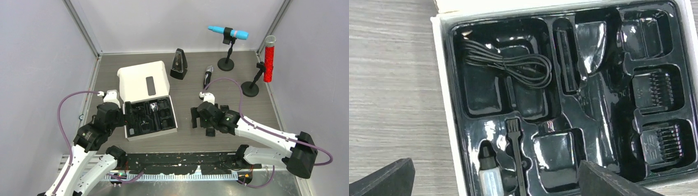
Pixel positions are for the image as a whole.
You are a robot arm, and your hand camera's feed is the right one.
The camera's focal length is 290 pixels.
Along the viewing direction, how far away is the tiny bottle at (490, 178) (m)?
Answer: about 0.282 meters
